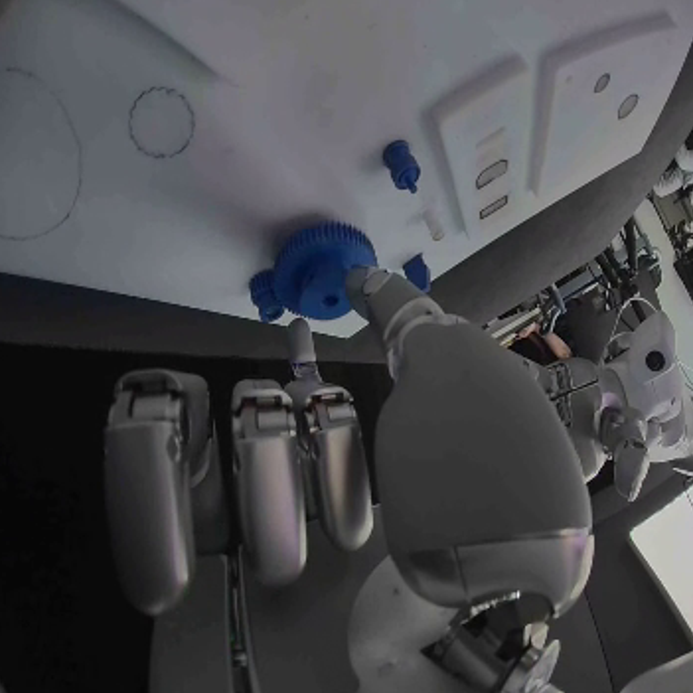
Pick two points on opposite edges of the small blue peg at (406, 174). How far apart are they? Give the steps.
Actual size ≈ 2.3 cm
Edges: (390, 142), (415, 192)
Size in pixels = √((415 - 390)² + (192 - 142)²) = 56 px
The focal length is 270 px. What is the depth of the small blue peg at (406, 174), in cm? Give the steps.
Distance = focal length × actual size / size in pixels = 270 × 2.3 / 56 = 11.1 cm
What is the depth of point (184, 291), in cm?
12.7
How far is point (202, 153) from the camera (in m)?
0.074
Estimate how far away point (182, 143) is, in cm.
6.7
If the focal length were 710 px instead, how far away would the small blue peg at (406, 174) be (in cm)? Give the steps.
Distance = focal length × actual size / size in pixels = 710 × 2.3 / 56 = 29.2 cm
